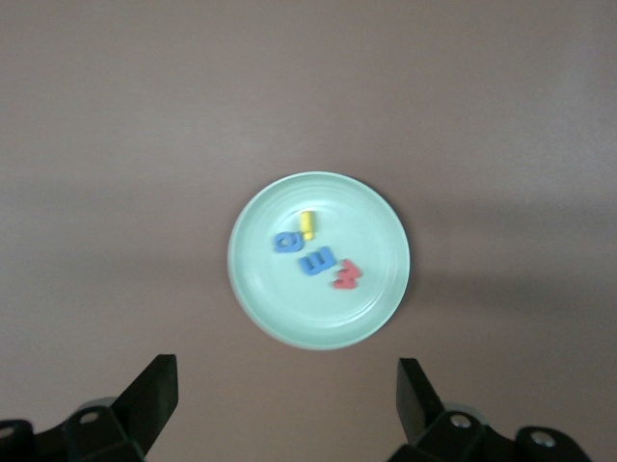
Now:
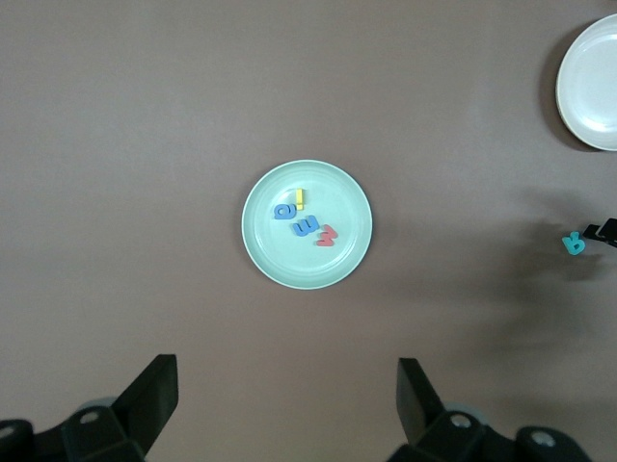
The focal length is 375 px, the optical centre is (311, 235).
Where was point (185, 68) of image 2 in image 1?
[155, 58]
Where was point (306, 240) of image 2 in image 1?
[318, 280]
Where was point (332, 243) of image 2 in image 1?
[354, 284]
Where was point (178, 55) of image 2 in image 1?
[146, 41]
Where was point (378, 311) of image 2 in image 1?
hidden
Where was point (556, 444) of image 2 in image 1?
on the gripper
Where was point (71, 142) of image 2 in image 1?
[32, 161]
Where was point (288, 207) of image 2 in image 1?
[293, 236]
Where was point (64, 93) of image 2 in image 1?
[20, 102]
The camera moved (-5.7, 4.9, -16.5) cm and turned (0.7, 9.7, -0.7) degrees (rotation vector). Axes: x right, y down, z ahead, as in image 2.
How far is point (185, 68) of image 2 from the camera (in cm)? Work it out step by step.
Match in image 1: (155, 58)
Lens distortion: small
Without the rotation = (155, 58) rotated by (-0.7, -9.7, 0.7) degrees = (78, 45)
Shift in x = 78 - 185 = -107 px
Pixels from centre = 78 - 311 = -233 px
Depth = (focal length · move right - pixels from centre · move ahead) / shift = (375 · (-5.7) - (-233) · (-16.5)) / (-107) = (-2137.5 - 3844.5) / (-107) = -5982 / (-107) = 55.9 cm
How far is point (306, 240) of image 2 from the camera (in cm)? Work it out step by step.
Match in image 1: (318, 280)
Lens distortion: small
Without the rotation = (318, 280) rotated by (-0.7, -9.7, 0.7) degrees = (253, 285)
Shift in x = 253 - 306 = -53 px
Pixels from centre = 253 - 311 = -58 px
Depth = (focal length · move right - pixels from centre · move ahead) / shift = (375 · (-5.7) - (-58) · (-16.5)) / (-53) = (-2137.5 - 957) / (-53) = -3094.5 / (-53) = 58.4 cm
